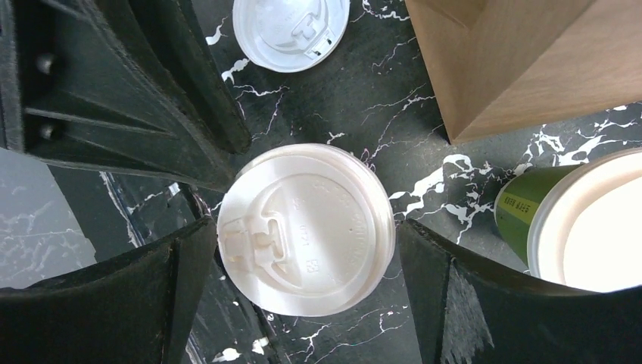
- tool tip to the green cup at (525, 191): 138 mm
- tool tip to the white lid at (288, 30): 180 mm
